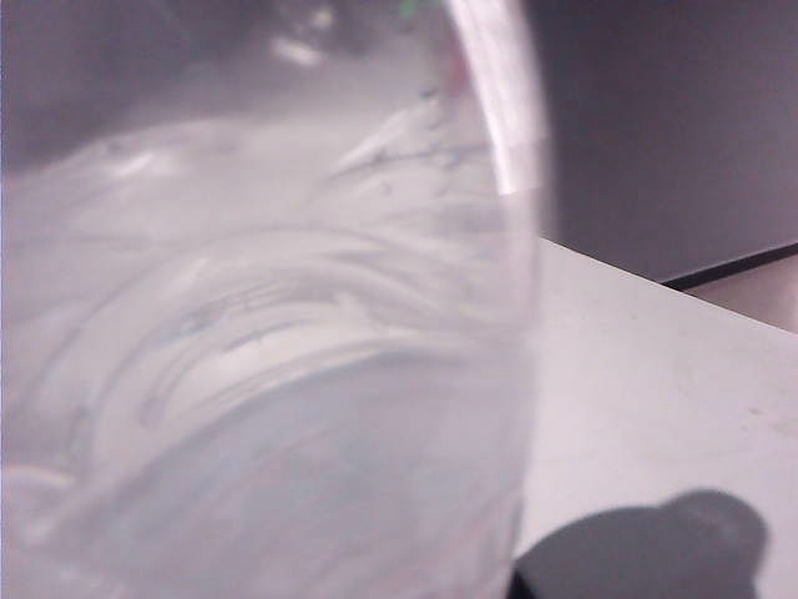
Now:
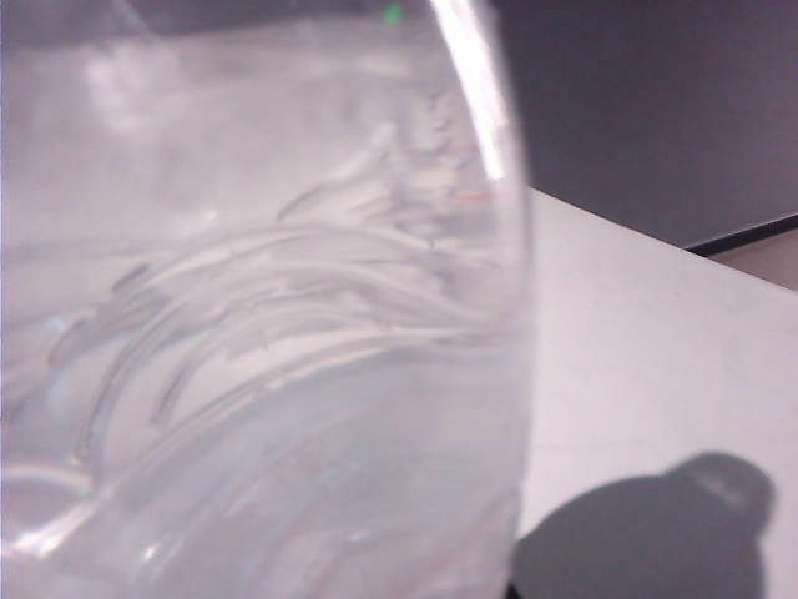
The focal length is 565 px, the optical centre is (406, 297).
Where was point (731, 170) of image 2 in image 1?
[695, 202]
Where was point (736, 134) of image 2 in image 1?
[699, 167]
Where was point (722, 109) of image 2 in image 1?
[685, 143]
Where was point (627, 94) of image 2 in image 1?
[594, 128]
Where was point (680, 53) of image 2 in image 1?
[644, 90]
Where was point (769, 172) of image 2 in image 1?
[733, 205]
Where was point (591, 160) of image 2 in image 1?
[561, 191]
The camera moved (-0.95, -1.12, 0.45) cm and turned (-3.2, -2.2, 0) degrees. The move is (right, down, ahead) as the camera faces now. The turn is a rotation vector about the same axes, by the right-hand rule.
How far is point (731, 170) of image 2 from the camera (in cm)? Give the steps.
Match in image 1: (695, 202)
Lens distortion: small
Corrected for the turn = (695, 202) rotated by (3.2, 2.2, 0) degrees = (726, 167)
Parallax in x = 726 - 731 = -5 px, too small to triangulate
Depth by eye ≈ 164.0 cm
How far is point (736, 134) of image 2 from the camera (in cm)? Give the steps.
Match in image 1: (699, 167)
Lens distortion: small
Corrected for the turn = (699, 167) rotated by (3.2, 2.2, 0) degrees = (732, 130)
Parallax in x = 732 - 736 = -4 px, too small to triangulate
Depth by eye ≈ 157.8 cm
